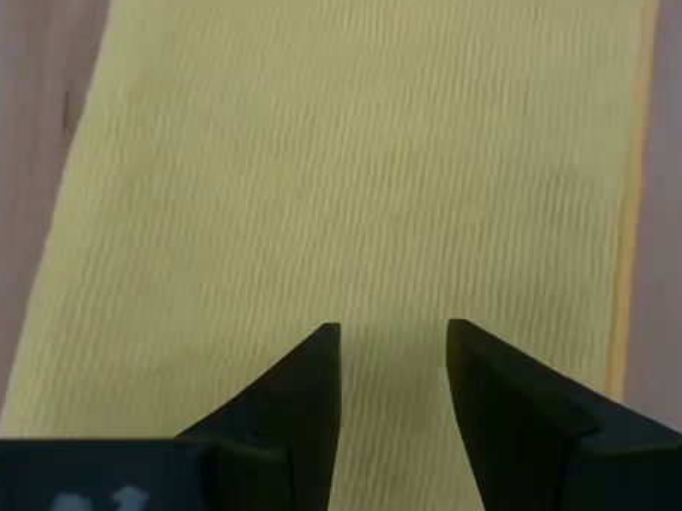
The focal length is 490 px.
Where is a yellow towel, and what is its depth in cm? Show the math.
Pixel: (352, 158)
Edges: (56, 214), (630, 265)
Span in pixels = sqrt((630 - 56)^2 + (265 - 214)^2) = 576 px
Real span ≈ 15.6 cm
Depth = focal length * real span / span in pixels = 490 * 15.6 / 576 = 13.3 cm
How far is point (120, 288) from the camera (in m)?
0.135
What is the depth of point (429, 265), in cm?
12.5
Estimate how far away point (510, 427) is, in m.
0.073
